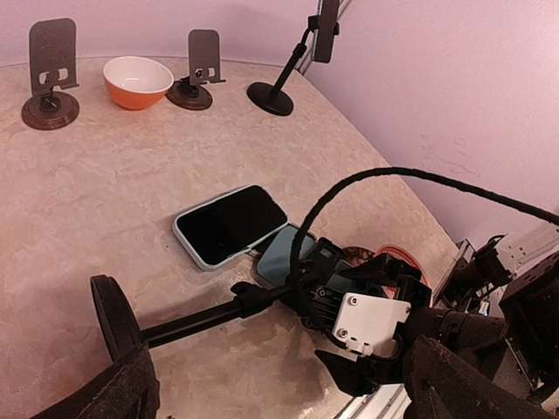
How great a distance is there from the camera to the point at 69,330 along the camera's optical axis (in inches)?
8.72

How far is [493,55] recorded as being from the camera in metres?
0.56

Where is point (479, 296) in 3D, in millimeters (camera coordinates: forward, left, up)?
(568, -440, -190)

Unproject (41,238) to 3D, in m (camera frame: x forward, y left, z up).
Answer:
(0.255, 0.250, -0.030)

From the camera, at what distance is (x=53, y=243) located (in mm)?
261

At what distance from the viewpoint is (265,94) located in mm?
650

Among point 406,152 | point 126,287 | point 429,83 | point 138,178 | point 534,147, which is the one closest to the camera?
point 126,287

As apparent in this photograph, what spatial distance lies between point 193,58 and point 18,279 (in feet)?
1.36

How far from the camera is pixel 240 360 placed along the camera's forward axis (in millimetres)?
288

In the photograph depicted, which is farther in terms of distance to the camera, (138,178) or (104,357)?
(138,178)

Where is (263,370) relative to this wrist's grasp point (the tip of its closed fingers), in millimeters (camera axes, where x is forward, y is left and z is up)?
(197, 19, -115)

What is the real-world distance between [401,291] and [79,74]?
58.4cm

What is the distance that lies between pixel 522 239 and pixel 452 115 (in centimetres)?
39.3

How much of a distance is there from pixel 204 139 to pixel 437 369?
467 millimetres

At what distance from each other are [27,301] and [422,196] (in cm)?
87.1

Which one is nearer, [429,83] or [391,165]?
[429,83]

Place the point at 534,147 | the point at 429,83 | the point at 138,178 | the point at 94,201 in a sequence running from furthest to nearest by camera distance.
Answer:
the point at 429,83 > the point at 534,147 > the point at 138,178 > the point at 94,201

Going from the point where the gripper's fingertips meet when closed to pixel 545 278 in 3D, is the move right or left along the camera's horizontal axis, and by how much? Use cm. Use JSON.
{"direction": "right", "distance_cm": 16.3}

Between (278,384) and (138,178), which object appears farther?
(138,178)

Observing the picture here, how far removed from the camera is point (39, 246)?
0.25 meters

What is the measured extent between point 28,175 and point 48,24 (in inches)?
7.69

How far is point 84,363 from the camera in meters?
0.21

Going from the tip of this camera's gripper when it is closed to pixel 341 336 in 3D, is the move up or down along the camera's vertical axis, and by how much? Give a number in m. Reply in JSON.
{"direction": "down", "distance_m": 0.040}

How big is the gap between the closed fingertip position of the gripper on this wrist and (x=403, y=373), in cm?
18.4

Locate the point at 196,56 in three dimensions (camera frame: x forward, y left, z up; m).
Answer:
(0.459, 0.141, 0.257)

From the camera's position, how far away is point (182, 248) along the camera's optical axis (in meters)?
0.34

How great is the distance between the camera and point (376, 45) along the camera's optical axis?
2.538 ft
